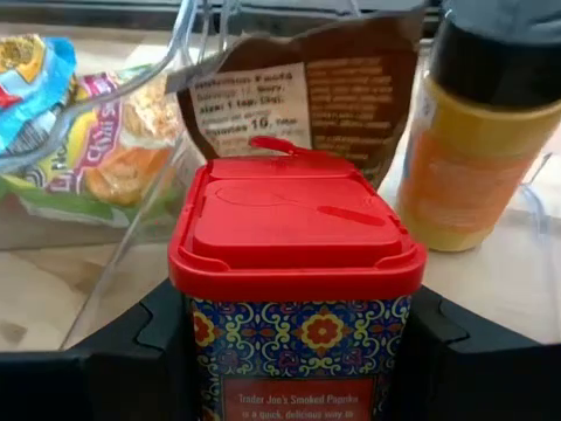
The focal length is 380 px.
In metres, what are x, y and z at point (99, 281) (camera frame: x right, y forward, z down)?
(-0.100, 0.202, 0.039)

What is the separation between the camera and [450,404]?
2.54 inches

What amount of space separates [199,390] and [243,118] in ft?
0.238

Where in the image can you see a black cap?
(514,61)

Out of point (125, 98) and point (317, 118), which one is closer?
point (317, 118)

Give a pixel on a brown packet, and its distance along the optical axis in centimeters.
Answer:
(298, 94), 10.8 centimeters

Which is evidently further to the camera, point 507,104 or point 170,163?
point 170,163

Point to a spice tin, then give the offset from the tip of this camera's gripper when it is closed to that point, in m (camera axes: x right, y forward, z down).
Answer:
(296,252), offset (0.001, -0.044, -0.011)

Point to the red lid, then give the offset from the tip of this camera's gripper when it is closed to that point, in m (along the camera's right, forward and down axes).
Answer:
(296,222), offset (0.002, -0.037, -0.016)

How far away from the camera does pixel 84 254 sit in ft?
0.700

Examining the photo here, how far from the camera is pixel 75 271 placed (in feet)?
0.680

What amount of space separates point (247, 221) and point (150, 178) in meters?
0.132

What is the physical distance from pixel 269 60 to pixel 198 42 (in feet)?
0.847

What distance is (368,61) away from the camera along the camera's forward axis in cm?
10.5

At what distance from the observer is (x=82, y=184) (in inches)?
7.25

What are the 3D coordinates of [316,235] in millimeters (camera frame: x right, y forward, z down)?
(6, 69, 5)

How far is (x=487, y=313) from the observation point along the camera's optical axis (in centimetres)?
17.7

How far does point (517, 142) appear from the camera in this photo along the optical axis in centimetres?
13.2

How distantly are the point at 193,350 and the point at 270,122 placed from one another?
67 millimetres

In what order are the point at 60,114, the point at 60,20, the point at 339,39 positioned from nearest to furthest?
1. the point at 339,39
2. the point at 60,114
3. the point at 60,20

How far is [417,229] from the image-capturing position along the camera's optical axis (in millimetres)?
184
